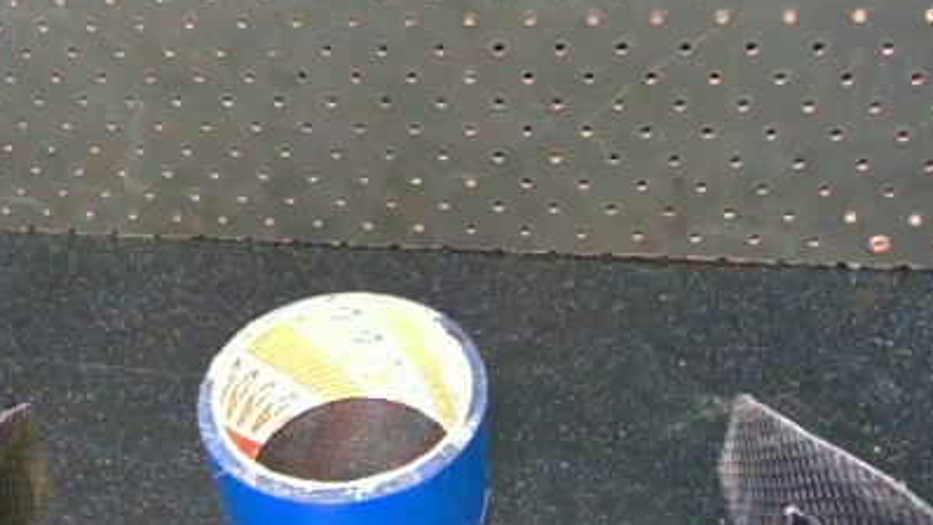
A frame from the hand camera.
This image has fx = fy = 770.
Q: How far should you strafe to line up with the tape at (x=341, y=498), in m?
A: Left 0.013 m.
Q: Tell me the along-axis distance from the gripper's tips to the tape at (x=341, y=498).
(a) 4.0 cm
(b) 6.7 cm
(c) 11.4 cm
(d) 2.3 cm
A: (b)
